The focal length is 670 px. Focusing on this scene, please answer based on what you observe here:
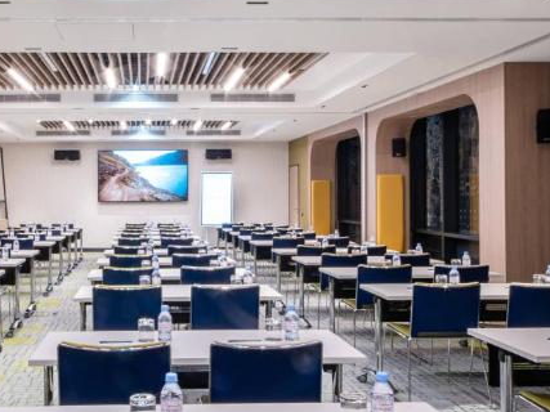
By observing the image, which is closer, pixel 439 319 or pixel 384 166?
pixel 439 319

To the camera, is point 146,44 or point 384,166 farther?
point 384,166

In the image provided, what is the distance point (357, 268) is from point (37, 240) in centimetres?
667

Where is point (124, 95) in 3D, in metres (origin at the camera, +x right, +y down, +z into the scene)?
(-2.97, -2.17, 12.92)

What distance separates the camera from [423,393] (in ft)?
18.6

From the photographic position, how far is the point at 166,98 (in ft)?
43.2

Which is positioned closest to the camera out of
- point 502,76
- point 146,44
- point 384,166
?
point 146,44

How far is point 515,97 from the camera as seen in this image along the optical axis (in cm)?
949

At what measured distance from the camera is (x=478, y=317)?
5696 mm

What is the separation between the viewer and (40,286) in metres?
11.1

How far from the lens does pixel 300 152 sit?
2000 centimetres

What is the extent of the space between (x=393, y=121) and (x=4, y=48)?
8.14 meters

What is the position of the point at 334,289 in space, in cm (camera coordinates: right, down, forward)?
(54, 82, 700)

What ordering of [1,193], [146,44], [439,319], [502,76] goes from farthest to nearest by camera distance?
[1,193]
[502,76]
[146,44]
[439,319]

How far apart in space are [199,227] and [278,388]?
17.8 m

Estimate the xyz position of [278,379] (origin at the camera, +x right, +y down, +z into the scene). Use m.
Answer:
(0.00, 0.77, 3.07)

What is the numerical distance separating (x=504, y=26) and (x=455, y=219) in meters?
5.76

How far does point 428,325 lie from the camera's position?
5.46 meters

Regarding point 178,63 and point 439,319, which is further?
point 178,63

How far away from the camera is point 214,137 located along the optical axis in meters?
19.6

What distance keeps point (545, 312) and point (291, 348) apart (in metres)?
3.07

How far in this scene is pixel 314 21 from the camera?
6722 mm

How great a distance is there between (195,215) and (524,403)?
15665 mm
